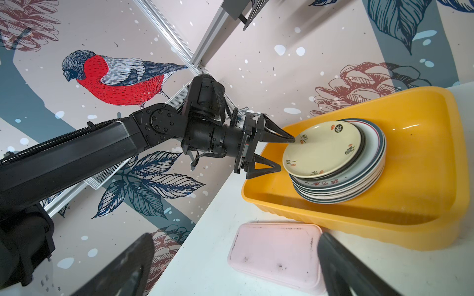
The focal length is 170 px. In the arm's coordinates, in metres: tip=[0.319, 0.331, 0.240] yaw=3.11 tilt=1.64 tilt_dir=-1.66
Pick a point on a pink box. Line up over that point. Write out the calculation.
Pink box: pixel (274, 252)
Spot straight below the gripper: below the image
Gap right in the image ≈ -0.066 m
Gap up in the image ≈ 0.139 m
Image right, in the arm's axes = (cos(yaw), sin(yaw)) = (cos(3.11), sin(3.11)) = (-1.000, 0.032)
Image up, in the arm's axes = (-sin(yaw), cos(yaw)) = (-0.032, -1.000)
Move = gap right × image right + gap up × image up = -0.066 × (-1.000, 0.032) + 0.139 × (-0.032, -1.000) = (0.062, -0.141) m
New position = tip + move = (0.319, 0.331) + (0.062, -0.141) = (0.381, 0.190) m
Length of the move = √(0.062² + (-0.141)²) = 0.154 m
Lined up before the move (within 0.02 m)? 0.154 ≥ 0.02, so no
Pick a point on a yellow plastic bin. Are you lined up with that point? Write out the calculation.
Yellow plastic bin: pixel (408, 212)
Spot straight below the gripper: below the image
Gap right in the image ≈ 0.136 m
Gap up in the image ≈ 0.109 m
Image right, in the arm's axes = (cos(yaw), sin(yaw)) = (cos(3.11), sin(3.11)) = (-1.000, 0.032)
Image up, in the arm's axes = (-sin(yaw), cos(yaw)) = (-0.032, -1.000)
Move = gap right × image right + gap up × image up = 0.136 × (-1.000, 0.032) + 0.109 × (-0.032, -1.000) = (-0.139, -0.105) m
New position = tip + move = (0.319, 0.331) + (-0.139, -0.105) = (0.180, 0.226) m
Length of the move = √((-0.139)² + (-0.105)²) = 0.174 m
Lined up (within 0.02 m)? 0.174 ≥ 0.02, so no
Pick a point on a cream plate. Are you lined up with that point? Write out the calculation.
Cream plate: pixel (325, 147)
Spot straight below the gripper: below the image
Gap right in the image ≈ 0.116 m
Gap up in the image ≈ 0.252 m
Image right, in the arm's axes = (cos(yaw), sin(yaw)) = (cos(3.11), sin(3.11)) = (-1.000, 0.032)
Image up, in the arm's axes = (-sin(yaw), cos(yaw)) = (-0.032, -1.000)
Move = gap right × image right + gap up × image up = 0.116 × (-1.000, 0.032) + 0.252 × (-0.032, -1.000) = (-0.124, -0.248) m
New position = tip + move = (0.319, 0.331) + (-0.124, -0.248) = (0.195, 0.083) m
Length of the move = √((-0.124)² + (-0.248)²) = 0.277 m
Lined up (within 0.02 m)? 0.277 ≥ 0.02, so no
